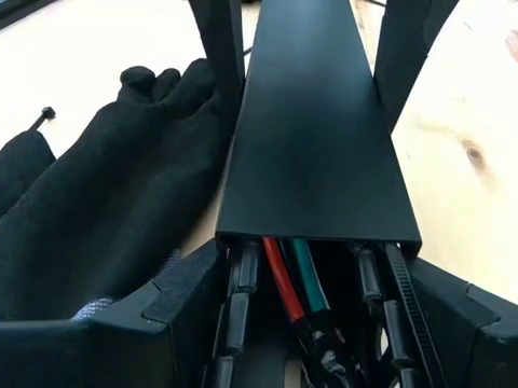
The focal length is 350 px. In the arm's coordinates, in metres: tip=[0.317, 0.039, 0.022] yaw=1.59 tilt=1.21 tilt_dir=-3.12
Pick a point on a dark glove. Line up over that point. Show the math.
Dark glove: at (107, 205)
Where the gripper would land: (302, 258)
Error right in the image ≈ -0.079 m
Error up in the image ≈ 0.040 m
Image right, in the arm's axes = (cos(yaw), sin(yaw)) = (cos(1.59), sin(1.59)) = (-0.019, 1.000)
Image up, in the arm's axes = (-sin(yaw), cos(yaw)) = (-1.000, -0.019)
Move = error right × image right + error up × image up = -0.079 × (-0.019, 1.000) + 0.040 × (-1.000, -0.019) = (-0.038, -0.080) m
New position = tip + move = (0.317, 0.039) + (-0.038, -0.080) = (0.279, -0.041) m
Distance to move = √((-0.038)² + (-0.080)²) = 0.089 m
Lined up before moving (within 0.02 m)? 0.089 ≥ 0.02, so no
